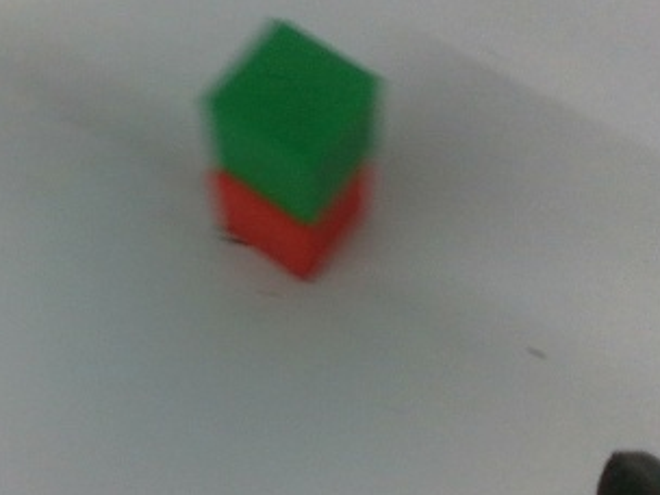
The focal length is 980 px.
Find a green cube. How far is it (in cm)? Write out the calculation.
Position in the image: (289, 105)
Opposite edges: (229, 74), (360, 164)
Size in pixels = √((360 - 229)² + (164 - 74)²) = 159 px
True size ≈ 6.5 cm
Distance = focal length · true size / size in pixels = 980 · 6.5 / 159 = 40.1 cm
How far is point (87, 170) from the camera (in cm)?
48.4
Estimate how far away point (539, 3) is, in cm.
51.2
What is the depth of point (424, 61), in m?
0.50
